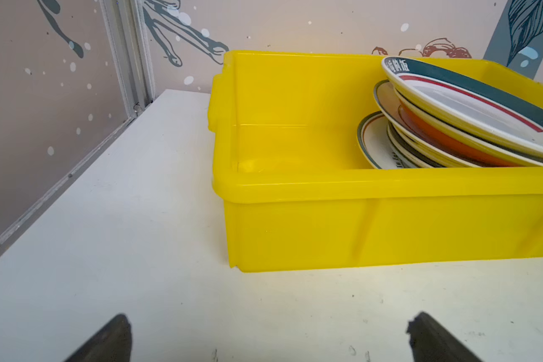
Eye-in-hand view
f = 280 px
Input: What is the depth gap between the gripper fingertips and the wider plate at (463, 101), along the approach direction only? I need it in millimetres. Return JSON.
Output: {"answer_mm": 257}
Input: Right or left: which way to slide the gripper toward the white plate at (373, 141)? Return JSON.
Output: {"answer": "right"}
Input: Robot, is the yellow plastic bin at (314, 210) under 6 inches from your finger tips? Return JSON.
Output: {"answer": true}
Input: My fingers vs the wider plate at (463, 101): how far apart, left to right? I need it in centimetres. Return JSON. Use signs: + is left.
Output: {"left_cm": -22.6}
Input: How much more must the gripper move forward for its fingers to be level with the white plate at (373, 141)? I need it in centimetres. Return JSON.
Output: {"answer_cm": 24.9}
